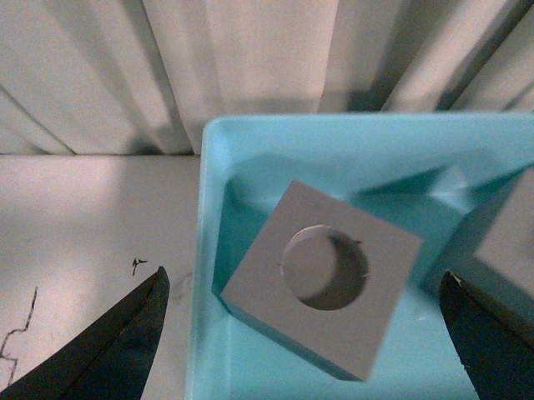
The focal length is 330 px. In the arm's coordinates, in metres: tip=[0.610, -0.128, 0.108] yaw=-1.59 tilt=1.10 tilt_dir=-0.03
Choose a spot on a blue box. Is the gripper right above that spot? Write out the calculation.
Blue box: pixel (418, 171)
Going straight down, the gripper lands at: (265, 359)
Error right in the image ~ 0.124 m
Error up in the image ~ 0.142 m
Image right, in the arm's axes = (cos(yaw), sin(yaw)) = (cos(-1.59), sin(-1.59)) = (-0.019, -1.000)
Image up, in the arm's axes = (-sin(yaw), cos(yaw)) = (1.000, -0.019)
Move = error right * image right + error up * image up = 0.124 * (-0.019, -1.000) + 0.142 * (1.000, -0.019) = (0.140, -0.127) m
New position = tip + move = (0.610, -0.128) + (0.140, -0.127) = (0.750, -0.255) m
Length of the move = sqrt(0.140**2 + (-0.127)**2) = 0.189 m
Lined up (within 0.02 m)? 0.189 >= 0.02, so no
